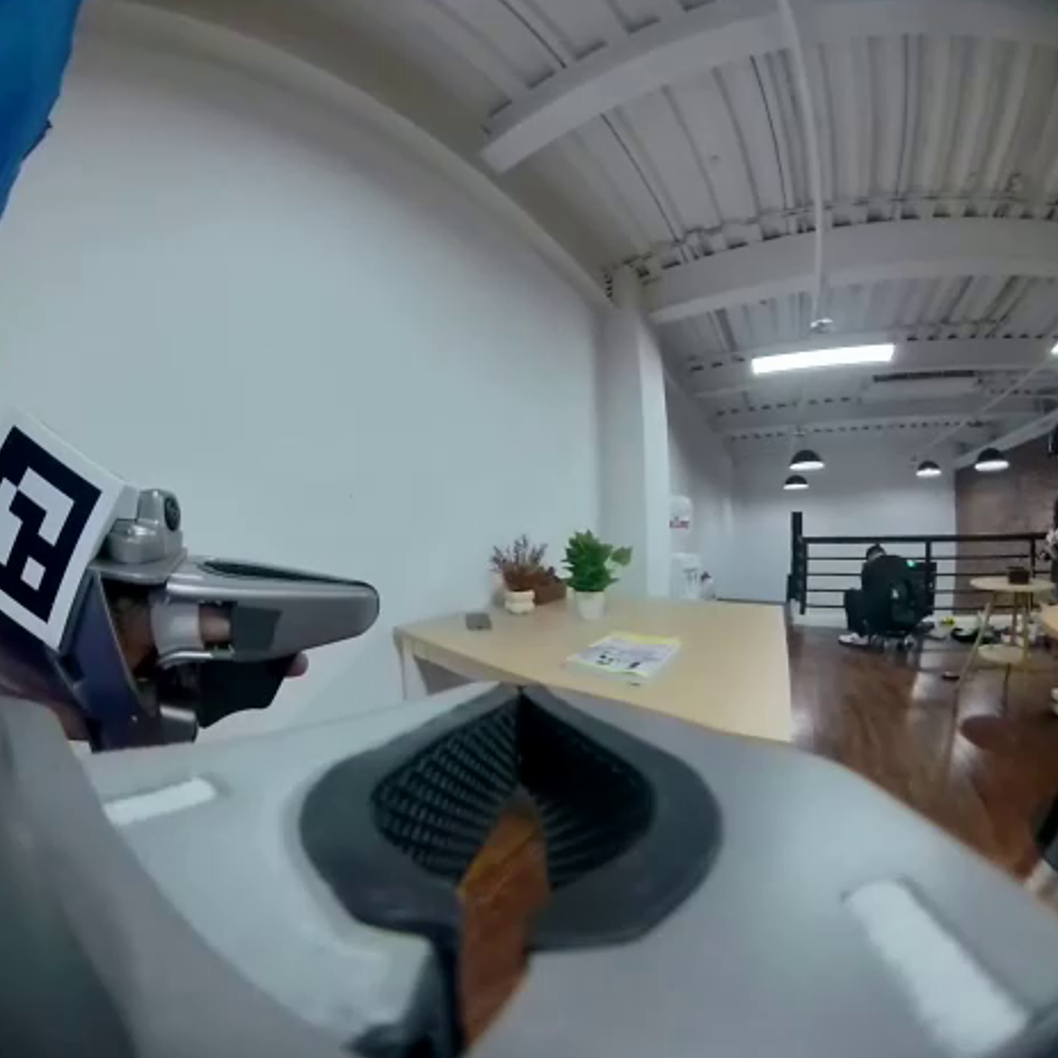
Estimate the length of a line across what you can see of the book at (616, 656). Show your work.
Real span: about 19.5 cm
Opposite edges: (581, 653), (668, 661)
Span in pixels = sqrt((668 - 581)^2 + (661 - 653)^2) = 87 px
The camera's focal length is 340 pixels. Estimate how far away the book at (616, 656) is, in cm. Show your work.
Depth = focal length * real span / span in pixels = 340 * 19.5 / 87 = 76.2 cm
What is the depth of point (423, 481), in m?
1.12
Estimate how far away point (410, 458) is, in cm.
108.0
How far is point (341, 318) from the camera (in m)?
0.88
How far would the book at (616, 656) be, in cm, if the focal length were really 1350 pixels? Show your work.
Depth = focal length * real span / span in pixels = 1350 * 19.5 / 87 = 302.6 cm
